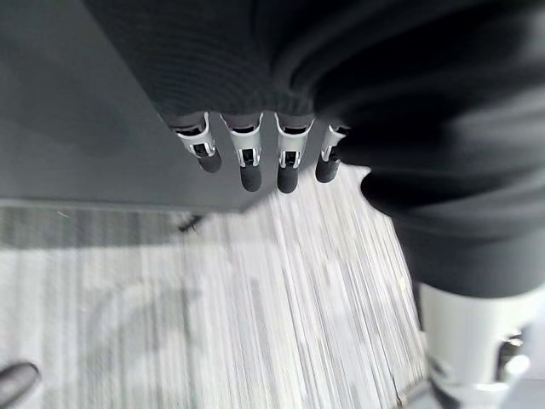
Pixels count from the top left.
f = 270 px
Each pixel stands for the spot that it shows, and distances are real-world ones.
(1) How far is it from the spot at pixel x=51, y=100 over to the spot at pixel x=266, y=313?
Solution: 68.0cm
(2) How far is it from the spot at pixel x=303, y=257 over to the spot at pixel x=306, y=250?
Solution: 3.5cm
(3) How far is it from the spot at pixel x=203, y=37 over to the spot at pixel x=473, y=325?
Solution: 9.9cm
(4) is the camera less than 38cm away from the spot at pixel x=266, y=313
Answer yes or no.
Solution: no
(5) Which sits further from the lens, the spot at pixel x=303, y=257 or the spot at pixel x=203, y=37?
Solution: the spot at pixel x=303, y=257
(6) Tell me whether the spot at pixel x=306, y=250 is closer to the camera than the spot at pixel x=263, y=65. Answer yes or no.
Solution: no
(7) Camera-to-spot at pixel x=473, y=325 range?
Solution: 7.0cm
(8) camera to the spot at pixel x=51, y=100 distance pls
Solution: 22.1cm
